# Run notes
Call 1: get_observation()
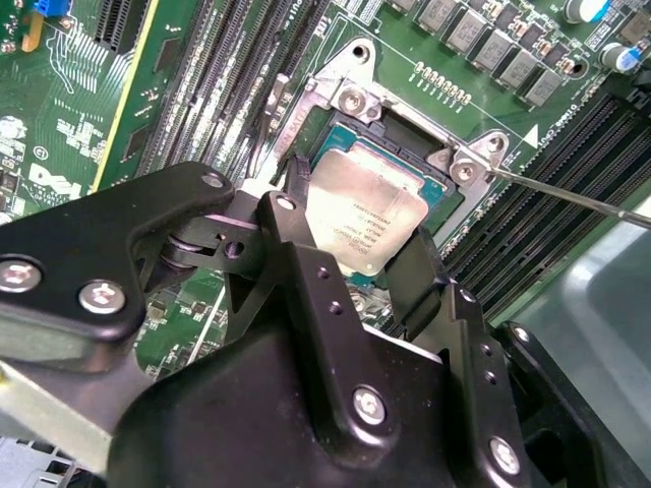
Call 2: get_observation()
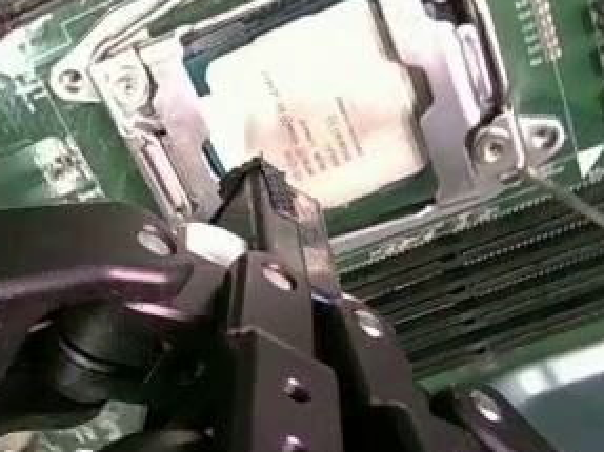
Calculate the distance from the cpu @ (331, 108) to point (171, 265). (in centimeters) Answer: approximately 8.5cm
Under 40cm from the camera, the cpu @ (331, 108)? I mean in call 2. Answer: yes
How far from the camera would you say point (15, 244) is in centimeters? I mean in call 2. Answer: approximately 9.7cm
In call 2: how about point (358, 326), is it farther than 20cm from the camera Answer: no
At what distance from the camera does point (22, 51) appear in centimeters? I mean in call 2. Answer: approximately 18.4cm
